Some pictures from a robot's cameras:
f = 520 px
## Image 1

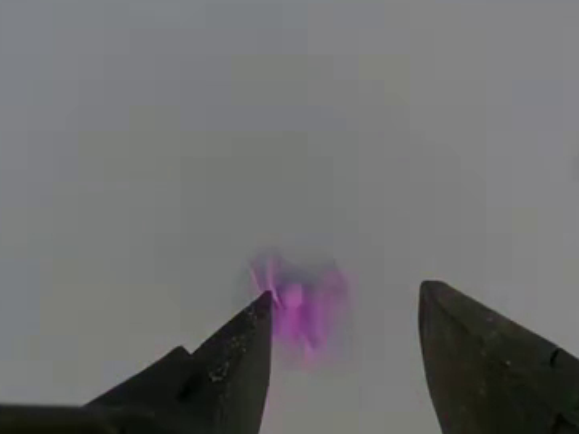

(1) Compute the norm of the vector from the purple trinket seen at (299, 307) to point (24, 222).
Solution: 3.3 inches
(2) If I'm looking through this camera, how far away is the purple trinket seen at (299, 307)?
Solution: 6.0 inches
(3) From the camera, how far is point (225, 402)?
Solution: 2.6 inches
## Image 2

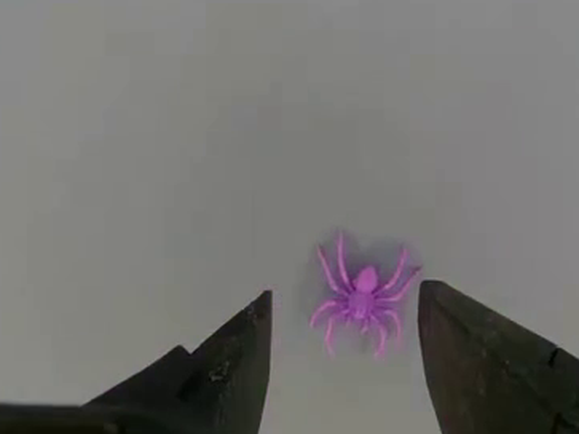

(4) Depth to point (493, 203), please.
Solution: 5.5 inches
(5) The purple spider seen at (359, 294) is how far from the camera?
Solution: 5.7 inches
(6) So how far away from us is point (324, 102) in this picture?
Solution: 5.4 inches
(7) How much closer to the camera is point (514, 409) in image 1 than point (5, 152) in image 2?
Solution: 3.1 inches
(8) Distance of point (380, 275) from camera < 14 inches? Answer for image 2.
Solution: yes
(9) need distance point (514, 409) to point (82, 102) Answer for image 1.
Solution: 5.1 inches
